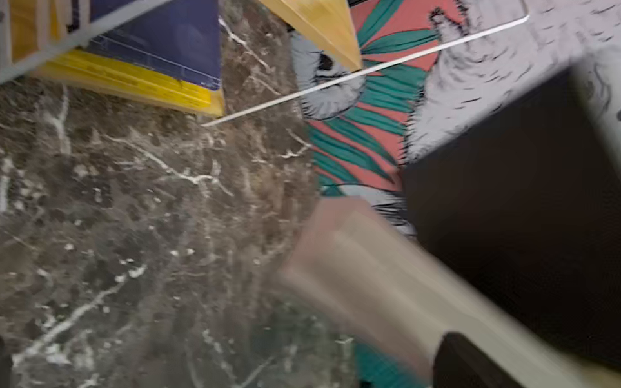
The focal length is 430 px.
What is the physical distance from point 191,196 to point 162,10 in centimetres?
20.7

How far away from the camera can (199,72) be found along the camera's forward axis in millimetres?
411

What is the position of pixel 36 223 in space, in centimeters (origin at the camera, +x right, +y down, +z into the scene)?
(-20.2, 2.2, 29.7)

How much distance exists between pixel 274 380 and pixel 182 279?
0.214 meters

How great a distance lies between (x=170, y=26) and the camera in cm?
36.9

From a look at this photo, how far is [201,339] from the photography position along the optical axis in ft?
1.532

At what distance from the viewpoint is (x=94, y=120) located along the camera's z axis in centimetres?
36.5

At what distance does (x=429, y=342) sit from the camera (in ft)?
0.469

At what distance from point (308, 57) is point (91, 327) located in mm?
794

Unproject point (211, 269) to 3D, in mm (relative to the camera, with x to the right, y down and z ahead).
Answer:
(-116, 79, 507)

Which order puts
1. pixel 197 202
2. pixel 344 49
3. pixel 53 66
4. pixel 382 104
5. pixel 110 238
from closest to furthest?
pixel 53 66, pixel 110 238, pixel 344 49, pixel 197 202, pixel 382 104

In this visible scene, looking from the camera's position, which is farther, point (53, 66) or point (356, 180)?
point (356, 180)

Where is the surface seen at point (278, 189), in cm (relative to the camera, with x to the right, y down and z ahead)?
(-5.6, -0.9, 72.5)

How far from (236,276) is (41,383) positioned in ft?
0.922

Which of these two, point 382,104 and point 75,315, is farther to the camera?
point 382,104

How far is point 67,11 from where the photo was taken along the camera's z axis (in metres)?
0.270

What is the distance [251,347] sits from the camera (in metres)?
0.562

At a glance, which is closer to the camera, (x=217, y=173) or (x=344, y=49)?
(x=344, y=49)

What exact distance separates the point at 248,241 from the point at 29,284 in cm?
33.2

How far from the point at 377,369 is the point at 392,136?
1.401ft

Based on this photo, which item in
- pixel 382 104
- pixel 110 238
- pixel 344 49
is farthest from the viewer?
pixel 382 104

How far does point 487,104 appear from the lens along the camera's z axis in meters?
0.884

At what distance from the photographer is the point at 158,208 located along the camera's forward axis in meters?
0.432
